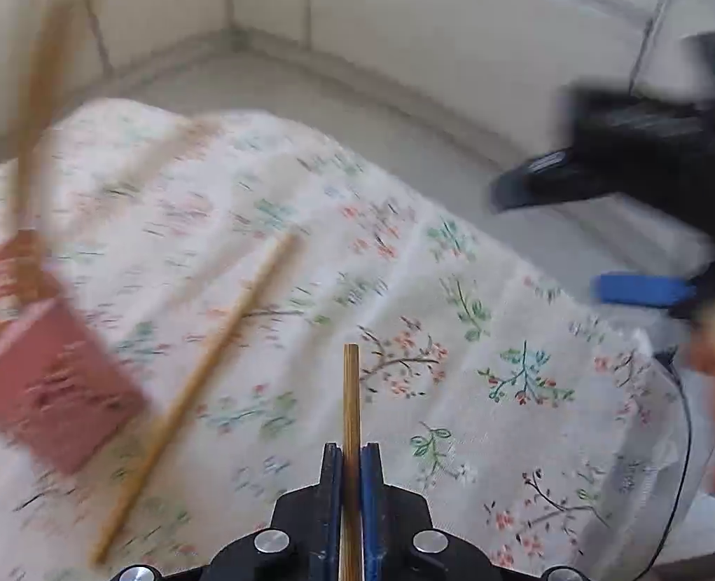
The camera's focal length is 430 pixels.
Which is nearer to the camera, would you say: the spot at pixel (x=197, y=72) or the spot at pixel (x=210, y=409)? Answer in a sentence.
Between the spot at pixel (x=197, y=72) and the spot at pixel (x=210, y=409), the one that comes first in depth is the spot at pixel (x=210, y=409).
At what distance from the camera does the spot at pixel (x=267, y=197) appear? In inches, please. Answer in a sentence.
The photo places the spot at pixel (x=267, y=197) at a depth of 12.5in.
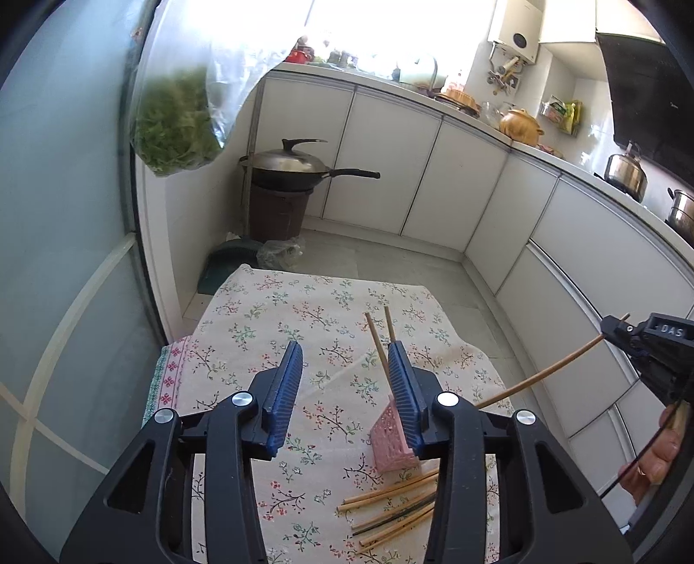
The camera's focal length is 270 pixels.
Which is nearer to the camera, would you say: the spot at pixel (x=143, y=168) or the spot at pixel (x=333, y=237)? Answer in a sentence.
Between the spot at pixel (x=143, y=168) and the spot at pixel (x=333, y=237), the one that comes first in depth is the spot at pixel (x=143, y=168).
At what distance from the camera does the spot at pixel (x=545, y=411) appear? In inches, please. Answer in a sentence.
The photo places the spot at pixel (x=545, y=411) at a depth of 27.3in.
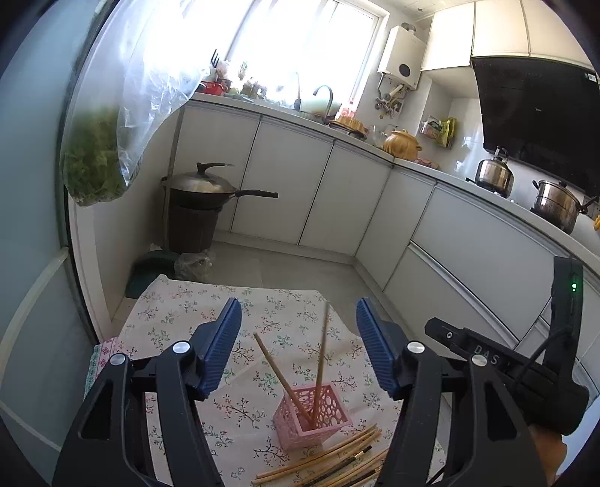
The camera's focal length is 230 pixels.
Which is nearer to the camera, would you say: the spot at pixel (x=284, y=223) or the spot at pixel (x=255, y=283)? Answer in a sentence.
Between the spot at pixel (x=284, y=223) and the spot at pixel (x=255, y=283), the one that comes first in depth is the spot at pixel (x=255, y=283).
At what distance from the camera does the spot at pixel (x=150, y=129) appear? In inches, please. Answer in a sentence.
The photo places the spot at pixel (x=150, y=129) at a depth of 6.7in.
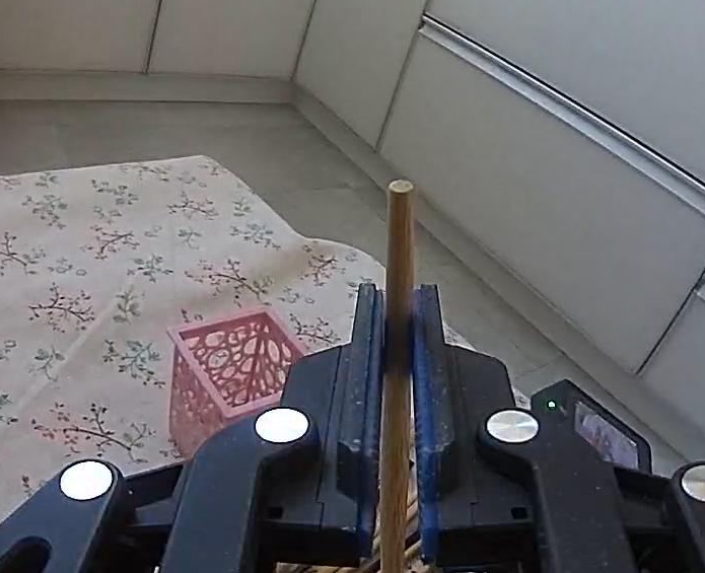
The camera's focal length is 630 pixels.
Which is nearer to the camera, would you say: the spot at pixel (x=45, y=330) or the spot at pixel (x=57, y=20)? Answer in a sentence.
Between the spot at pixel (x=45, y=330) and the spot at pixel (x=57, y=20), the one that comes first in depth is the spot at pixel (x=45, y=330).
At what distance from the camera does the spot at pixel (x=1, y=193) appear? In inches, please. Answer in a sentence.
The photo places the spot at pixel (x=1, y=193) at a depth of 21.6in.
